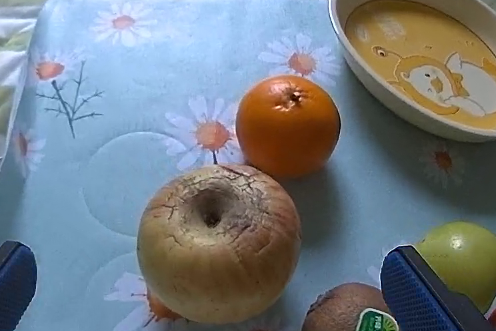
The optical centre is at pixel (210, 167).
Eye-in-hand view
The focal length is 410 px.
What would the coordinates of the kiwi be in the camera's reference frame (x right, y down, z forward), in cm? (5.2, 8.7, 15.9)
